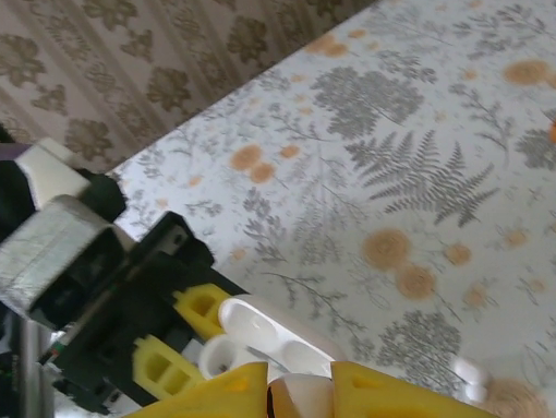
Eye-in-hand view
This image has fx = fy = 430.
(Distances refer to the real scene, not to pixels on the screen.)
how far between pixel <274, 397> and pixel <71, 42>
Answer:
607 millimetres
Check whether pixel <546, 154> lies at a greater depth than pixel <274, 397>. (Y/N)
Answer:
Y
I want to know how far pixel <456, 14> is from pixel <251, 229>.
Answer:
373 millimetres
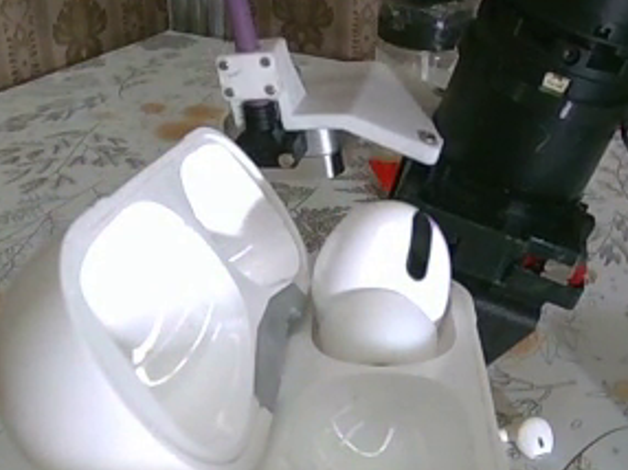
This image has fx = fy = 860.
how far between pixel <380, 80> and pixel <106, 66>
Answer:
486 millimetres
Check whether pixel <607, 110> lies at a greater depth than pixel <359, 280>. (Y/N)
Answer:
Y
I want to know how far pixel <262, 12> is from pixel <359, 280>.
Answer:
814 millimetres
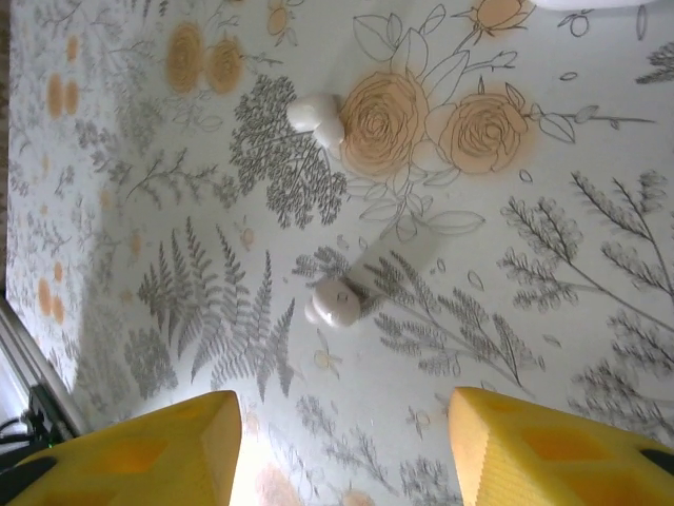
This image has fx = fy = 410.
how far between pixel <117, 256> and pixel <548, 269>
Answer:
299 millimetres
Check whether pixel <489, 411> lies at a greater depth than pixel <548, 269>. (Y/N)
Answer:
N
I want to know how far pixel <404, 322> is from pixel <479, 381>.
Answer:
34 millimetres
